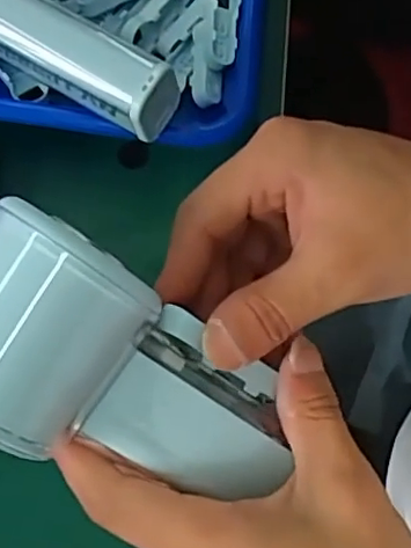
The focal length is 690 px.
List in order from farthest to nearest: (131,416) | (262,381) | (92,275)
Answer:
(262,381)
(131,416)
(92,275)

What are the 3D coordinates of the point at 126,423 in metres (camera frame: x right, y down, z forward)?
(-0.024, 0.045, 0.211)

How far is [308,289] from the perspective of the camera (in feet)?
0.707

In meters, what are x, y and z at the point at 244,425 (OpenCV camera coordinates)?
(0.013, 0.049, 0.225)

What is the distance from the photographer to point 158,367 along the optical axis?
0.694ft

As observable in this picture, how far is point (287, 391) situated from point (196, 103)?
0.602 feet

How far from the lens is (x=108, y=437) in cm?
21.1

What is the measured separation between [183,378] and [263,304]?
3.4 cm

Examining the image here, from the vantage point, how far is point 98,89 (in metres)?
0.301

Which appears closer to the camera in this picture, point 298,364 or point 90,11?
point 298,364

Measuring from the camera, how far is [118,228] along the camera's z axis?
35.3 cm

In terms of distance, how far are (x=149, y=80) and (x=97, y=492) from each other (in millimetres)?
167

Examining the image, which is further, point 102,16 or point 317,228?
point 102,16

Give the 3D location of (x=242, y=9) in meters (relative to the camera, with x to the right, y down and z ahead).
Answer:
(0.019, -0.139, 0.358)

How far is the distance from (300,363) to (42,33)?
18.5 cm

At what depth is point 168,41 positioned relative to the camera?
1.191ft

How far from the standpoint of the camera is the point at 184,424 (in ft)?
0.713

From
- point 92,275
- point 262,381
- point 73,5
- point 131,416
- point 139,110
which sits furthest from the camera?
point 73,5

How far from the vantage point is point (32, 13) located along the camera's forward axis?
0.302 m

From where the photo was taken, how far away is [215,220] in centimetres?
22.0

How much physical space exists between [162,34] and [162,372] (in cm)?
21.8

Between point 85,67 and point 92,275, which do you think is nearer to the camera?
point 92,275

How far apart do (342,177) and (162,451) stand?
101 millimetres
